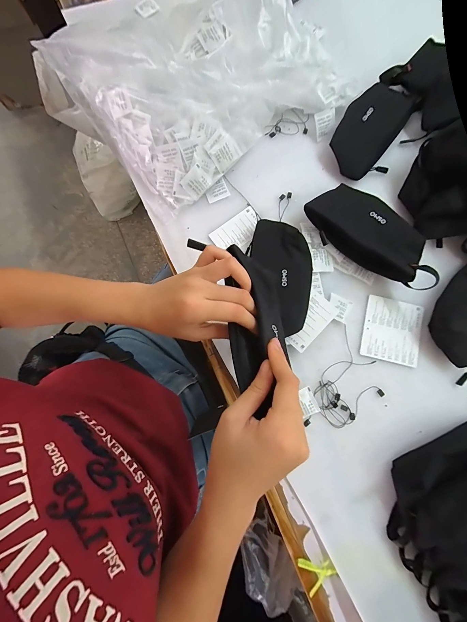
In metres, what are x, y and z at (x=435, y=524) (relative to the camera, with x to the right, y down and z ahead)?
(0.249, 0.262, 0.318)

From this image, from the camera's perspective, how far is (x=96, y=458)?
232 millimetres

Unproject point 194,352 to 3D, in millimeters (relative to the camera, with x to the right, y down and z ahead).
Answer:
(-93, 97, 610)

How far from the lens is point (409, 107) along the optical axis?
1.505 feet

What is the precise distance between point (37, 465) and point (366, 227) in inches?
18.99

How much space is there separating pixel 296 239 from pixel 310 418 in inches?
10.71

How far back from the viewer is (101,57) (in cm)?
42.7

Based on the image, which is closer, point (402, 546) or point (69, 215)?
point (402, 546)

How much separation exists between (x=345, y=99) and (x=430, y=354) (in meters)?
0.470

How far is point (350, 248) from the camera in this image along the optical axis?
419 mm

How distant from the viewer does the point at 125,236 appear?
4.155 feet

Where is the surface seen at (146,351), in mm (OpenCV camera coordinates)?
(-143, 67, 426)

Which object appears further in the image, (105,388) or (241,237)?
(241,237)

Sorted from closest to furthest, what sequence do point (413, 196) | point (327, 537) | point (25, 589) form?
1. point (25, 589)
2. point (327, 537)
3. point (413, 196)

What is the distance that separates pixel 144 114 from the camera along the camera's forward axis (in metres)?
0.410

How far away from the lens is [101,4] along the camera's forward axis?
548mm

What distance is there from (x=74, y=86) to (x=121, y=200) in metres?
0.749

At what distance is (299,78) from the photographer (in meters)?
0.429

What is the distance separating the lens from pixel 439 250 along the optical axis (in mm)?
442

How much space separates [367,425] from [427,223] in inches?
13.23

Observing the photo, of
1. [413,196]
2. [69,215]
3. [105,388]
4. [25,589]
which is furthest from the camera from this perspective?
[69,215]

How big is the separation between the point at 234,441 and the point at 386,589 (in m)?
0.375

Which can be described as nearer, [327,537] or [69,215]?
[327,537]
